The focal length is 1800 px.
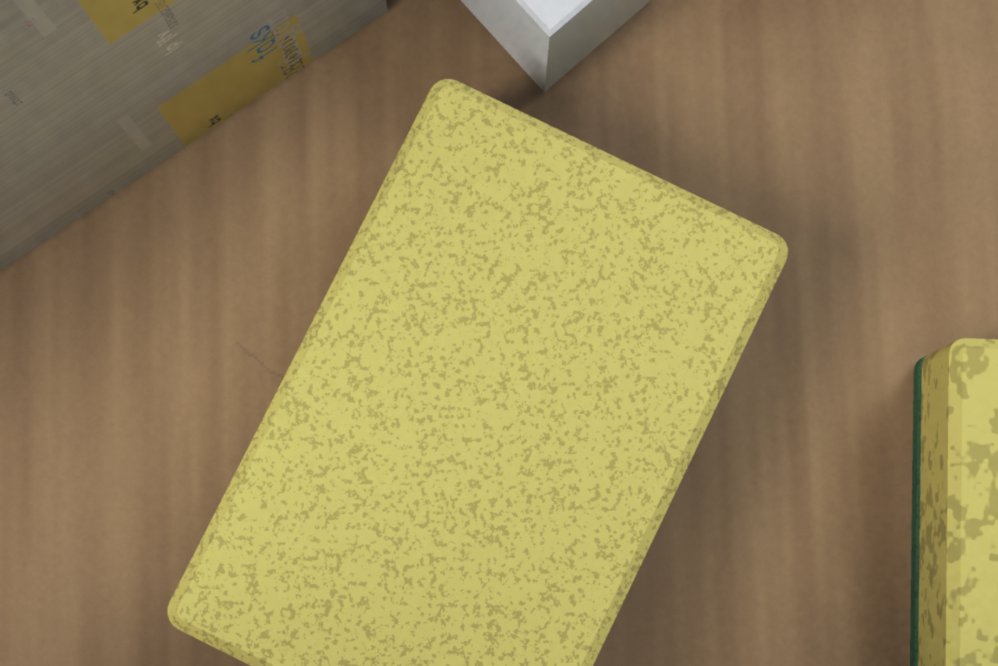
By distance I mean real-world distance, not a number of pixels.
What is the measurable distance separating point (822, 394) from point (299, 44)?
0.124 metres

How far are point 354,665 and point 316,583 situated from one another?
1.6 cm

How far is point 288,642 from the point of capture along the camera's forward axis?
311 millimetres

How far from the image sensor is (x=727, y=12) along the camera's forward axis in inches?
14.40

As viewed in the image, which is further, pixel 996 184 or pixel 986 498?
pixel 996 184

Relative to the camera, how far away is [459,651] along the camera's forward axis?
12.22 inches

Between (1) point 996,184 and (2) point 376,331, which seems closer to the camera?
(2) point 376,331

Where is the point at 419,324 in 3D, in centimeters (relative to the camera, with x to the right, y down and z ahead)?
(-1.4, -0.1, 31.8)

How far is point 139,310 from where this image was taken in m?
0.358

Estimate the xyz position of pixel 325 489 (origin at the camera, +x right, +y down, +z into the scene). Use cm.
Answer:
(-3.0, 2.7, 31.4)

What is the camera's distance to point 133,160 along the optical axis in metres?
0.349

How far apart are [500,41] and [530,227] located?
5.8 cm

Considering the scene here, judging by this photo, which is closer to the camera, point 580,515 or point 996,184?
point 580,515

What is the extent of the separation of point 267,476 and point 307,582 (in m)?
0.020

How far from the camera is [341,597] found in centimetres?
31.2

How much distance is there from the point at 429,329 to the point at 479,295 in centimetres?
1.1

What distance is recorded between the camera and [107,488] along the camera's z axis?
35.3cm

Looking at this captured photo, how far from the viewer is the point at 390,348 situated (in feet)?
1.041

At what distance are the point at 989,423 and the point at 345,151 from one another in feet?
0.445

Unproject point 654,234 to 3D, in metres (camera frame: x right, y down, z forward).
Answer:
(0.028, -0.018, 0.320)

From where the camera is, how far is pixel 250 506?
314 millimetres
